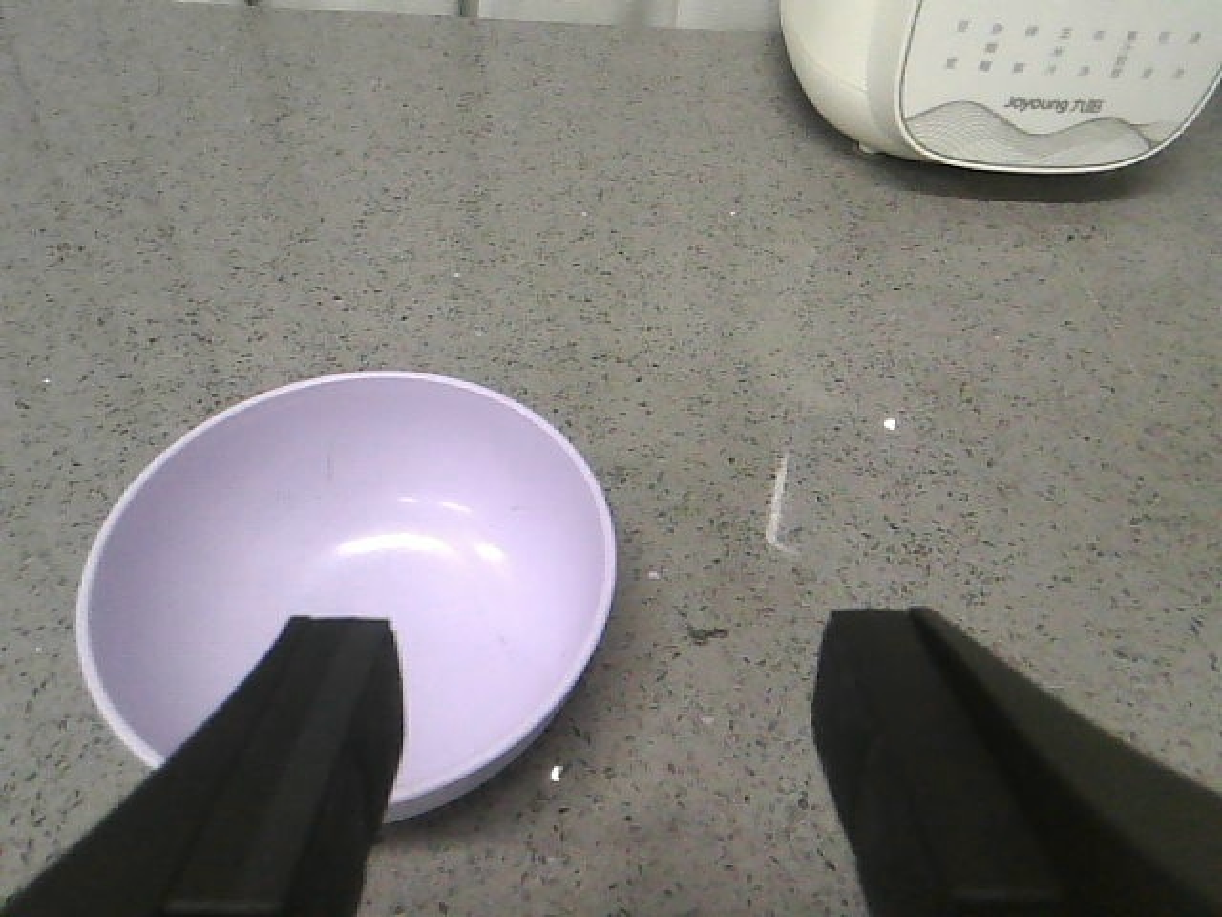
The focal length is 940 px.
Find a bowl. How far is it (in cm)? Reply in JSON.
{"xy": [417, 501], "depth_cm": 30.7}
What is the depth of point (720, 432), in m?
0.37
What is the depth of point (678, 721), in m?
0.28
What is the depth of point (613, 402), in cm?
37.6
